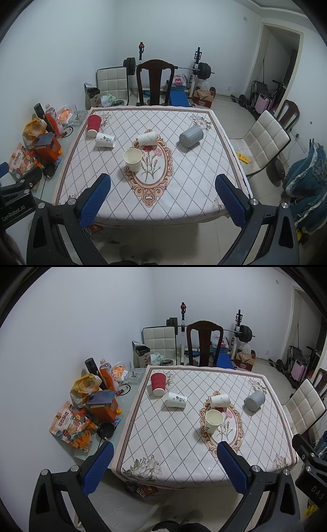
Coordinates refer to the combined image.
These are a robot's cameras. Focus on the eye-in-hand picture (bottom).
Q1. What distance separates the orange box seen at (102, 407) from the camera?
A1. 50 cm

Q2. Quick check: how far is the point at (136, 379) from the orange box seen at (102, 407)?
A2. 32 cm

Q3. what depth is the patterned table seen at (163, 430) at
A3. 54 cm

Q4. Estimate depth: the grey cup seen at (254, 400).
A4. 50 cm

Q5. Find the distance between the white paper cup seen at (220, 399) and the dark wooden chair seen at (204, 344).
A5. 97 cm

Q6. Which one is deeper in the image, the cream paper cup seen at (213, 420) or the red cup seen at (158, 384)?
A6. the red cup

